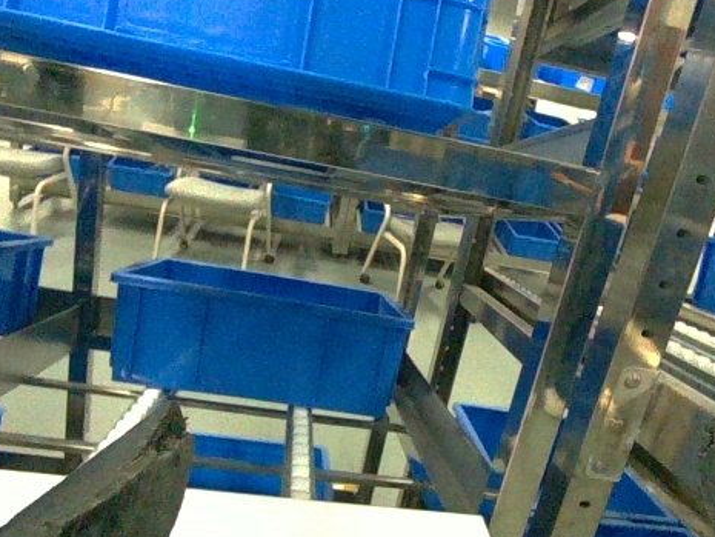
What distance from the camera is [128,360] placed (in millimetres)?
987

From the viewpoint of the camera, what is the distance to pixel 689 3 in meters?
0.467

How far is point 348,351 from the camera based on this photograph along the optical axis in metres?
1.005

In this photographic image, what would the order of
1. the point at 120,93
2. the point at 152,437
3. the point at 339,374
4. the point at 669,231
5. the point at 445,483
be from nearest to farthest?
the point at 152,437 < the point at 120,93 < the point at 669,231 < the point at 445,483 < the point at 339,374

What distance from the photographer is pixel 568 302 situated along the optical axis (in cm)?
53.5

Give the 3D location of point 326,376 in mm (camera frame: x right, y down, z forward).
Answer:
(-49, 177, 1011)

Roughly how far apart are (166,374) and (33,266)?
42.2 cm

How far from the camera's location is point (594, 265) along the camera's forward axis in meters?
0.525

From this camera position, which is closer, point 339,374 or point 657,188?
point 657,188

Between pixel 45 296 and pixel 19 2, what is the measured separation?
936 millimetres

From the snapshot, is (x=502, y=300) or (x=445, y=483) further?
(x=502, y=300)

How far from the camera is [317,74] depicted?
0.452 metres

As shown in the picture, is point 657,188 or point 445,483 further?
point 445,483

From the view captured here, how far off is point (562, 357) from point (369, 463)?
2.990 ft

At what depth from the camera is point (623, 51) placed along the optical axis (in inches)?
19.38

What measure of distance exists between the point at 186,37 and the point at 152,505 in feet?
1.402

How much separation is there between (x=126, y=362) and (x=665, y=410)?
2.554 ft

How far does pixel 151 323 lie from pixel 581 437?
66.5 cm

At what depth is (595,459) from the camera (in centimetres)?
61.6

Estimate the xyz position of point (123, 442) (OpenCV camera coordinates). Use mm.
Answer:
(-33, 25, 88)

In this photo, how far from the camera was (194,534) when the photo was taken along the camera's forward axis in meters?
0.513

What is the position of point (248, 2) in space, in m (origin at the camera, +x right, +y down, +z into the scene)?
(-0.079, -0.194, 0.457)

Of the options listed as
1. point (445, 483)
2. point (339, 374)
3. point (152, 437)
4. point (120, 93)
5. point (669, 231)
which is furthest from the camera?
point (339, 374)
